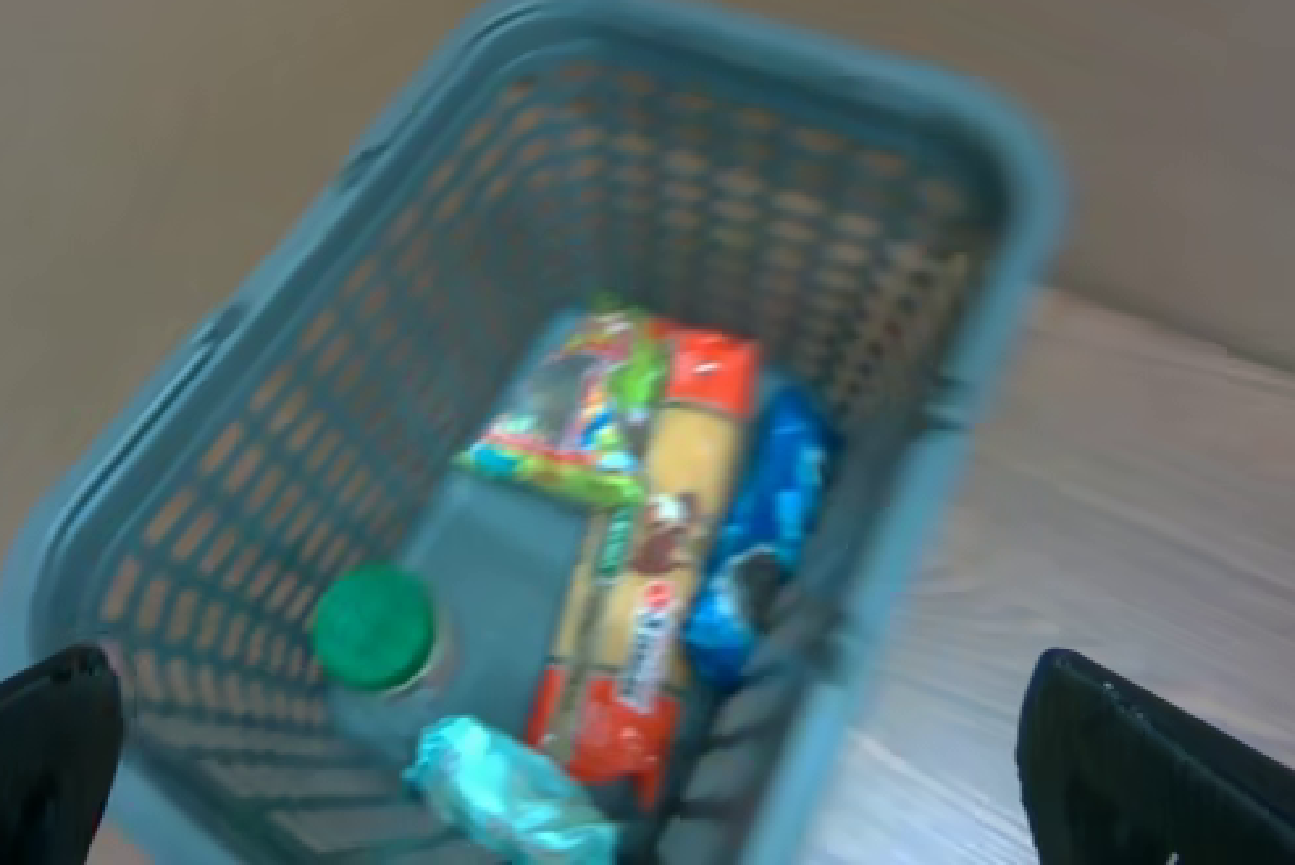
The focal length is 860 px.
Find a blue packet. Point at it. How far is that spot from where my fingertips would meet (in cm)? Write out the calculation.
Where the fingertips would meet: at (549, 696), depth: about 9.5 cm
Blue packet: at (749, 563), depth: about 51.0 cm
Forward = object depth - fingertip depth = 51.0 - 9.5 = 41.5 cm
Right of the fingertips: about 11.5 cm
Down from the fingertips: about 6.7 cm
Distance = sqrt(forward^2 + right^2 + down^2) = sqrt(41.5^2 + 11.5^2 + 6.7^2) = 43.6 cm
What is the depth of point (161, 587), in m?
0.384
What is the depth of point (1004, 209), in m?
0.371
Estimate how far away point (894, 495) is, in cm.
31.2
